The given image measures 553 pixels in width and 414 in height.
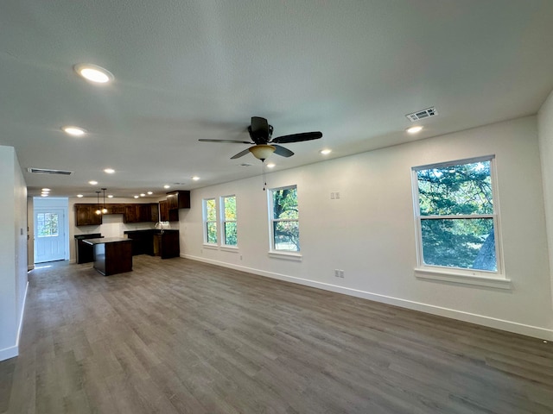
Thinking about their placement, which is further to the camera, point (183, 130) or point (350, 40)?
point (183, 130)

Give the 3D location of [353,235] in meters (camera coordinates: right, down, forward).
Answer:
(1.34, 0.50, 4.13)

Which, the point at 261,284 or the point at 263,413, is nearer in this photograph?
the point at 263,413

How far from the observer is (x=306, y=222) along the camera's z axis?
16.0 feet

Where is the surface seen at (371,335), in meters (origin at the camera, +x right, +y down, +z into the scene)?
(1.12, 1.54, 2.83)

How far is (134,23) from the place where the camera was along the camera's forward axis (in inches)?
46.9

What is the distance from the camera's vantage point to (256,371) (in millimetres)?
2266

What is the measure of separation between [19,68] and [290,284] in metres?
4.73

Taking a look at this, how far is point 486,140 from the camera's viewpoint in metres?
2.92

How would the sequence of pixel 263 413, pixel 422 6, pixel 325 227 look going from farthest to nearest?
pixel 325 227 → pixel 263 413 → pixel 422 6

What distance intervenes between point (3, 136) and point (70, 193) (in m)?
6.71

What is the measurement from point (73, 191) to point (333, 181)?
795cm

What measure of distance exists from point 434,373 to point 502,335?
4.25ft

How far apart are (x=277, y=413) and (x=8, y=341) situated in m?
3.20

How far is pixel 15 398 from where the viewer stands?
2.03 metres

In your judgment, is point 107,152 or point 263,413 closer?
point 263,413

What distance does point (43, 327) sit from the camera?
11.1 feet

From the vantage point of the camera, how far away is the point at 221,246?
7062 mm

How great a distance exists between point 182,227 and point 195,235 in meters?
1.01

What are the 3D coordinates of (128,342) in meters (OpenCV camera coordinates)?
(-1.77, 1.63, 2.85)

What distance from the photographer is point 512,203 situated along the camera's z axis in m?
2.78

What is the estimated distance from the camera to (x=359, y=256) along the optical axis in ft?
13.3

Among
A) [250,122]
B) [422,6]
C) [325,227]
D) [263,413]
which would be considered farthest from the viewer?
[325,227]
